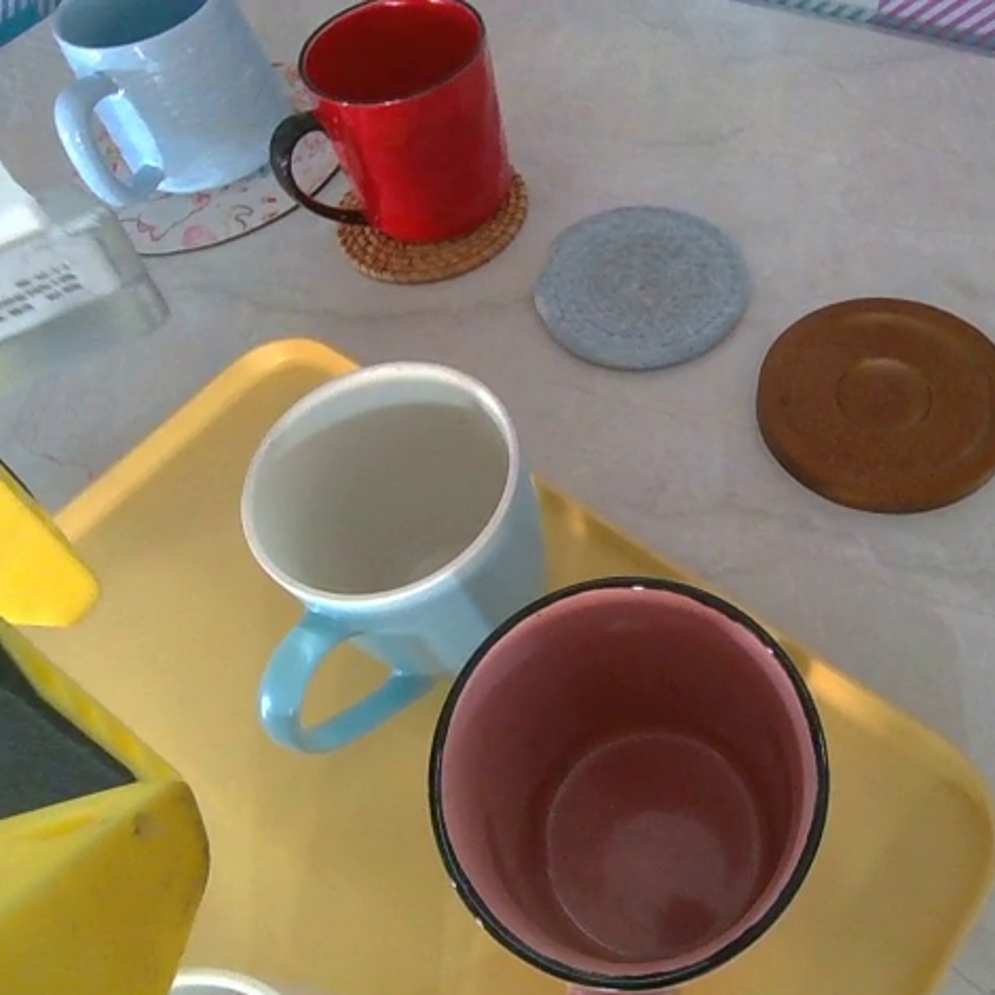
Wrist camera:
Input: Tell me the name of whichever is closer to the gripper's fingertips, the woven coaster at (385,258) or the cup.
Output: cup
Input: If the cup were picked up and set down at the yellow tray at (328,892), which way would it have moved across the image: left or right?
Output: left
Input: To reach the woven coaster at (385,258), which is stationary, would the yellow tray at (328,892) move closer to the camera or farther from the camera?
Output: farther
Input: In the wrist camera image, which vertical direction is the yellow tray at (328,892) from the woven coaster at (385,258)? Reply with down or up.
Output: down
